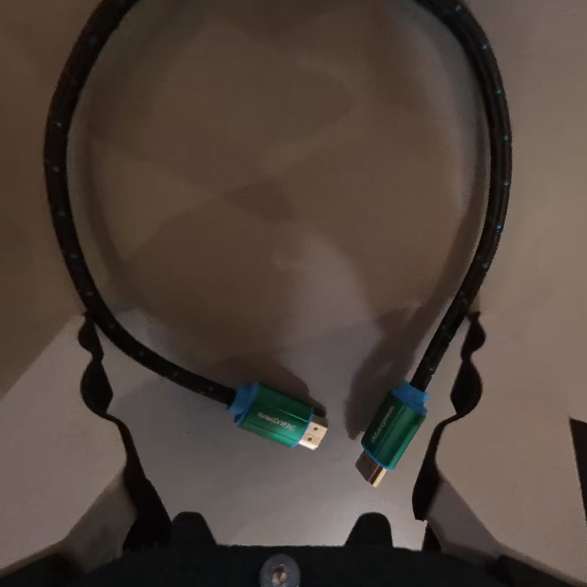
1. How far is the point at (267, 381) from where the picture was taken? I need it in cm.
14.6 cm
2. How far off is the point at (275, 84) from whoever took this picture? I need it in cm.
13.1 cm
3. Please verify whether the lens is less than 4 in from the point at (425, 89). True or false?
false
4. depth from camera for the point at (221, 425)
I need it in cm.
14.8 cm
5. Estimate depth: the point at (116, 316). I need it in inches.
5.5 in
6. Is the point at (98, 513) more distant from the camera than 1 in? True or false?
true
